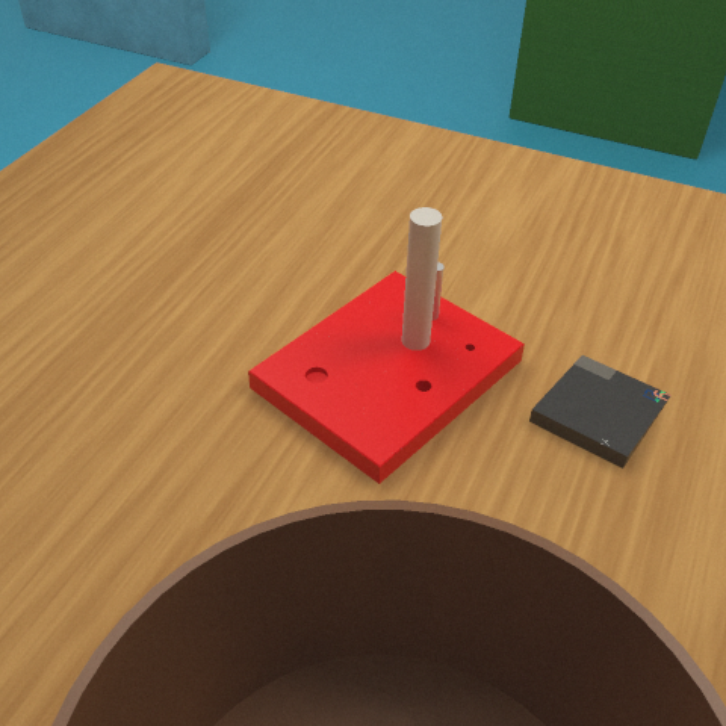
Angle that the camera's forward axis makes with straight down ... 46°
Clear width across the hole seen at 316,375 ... 1 cm
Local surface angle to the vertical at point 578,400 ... 81°
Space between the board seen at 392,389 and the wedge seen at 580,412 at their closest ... 2 cm
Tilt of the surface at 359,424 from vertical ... 90°
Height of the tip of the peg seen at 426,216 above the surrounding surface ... 7 cm
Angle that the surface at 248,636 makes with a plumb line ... 9°
